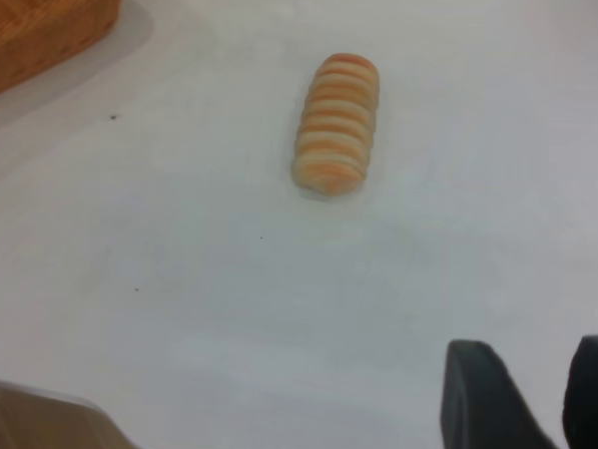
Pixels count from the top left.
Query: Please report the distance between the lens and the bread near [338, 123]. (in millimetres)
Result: 503 mm
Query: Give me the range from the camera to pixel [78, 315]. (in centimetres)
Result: 44.5 cm
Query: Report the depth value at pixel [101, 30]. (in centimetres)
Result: 56.1 cm
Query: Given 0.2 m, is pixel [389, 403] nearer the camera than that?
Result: Nope
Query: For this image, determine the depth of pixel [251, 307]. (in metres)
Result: 0.458 m
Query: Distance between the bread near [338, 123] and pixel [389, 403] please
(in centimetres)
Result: 22.4 cm
